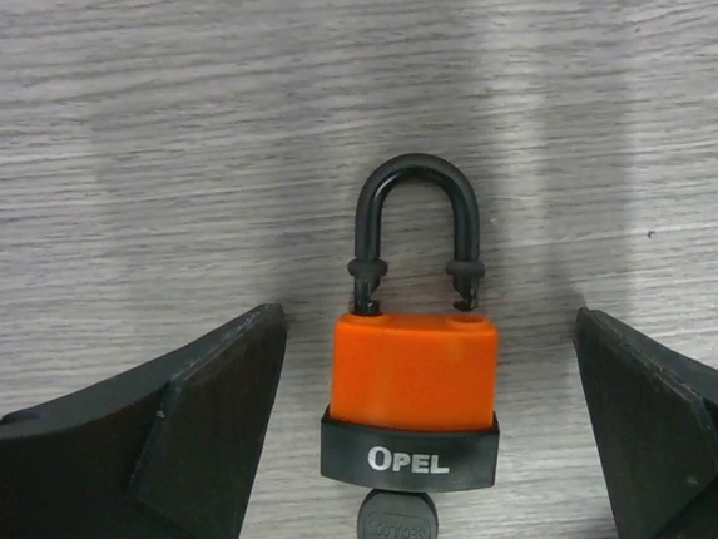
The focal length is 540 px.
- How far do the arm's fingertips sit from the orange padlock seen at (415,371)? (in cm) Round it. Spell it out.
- two centimetres
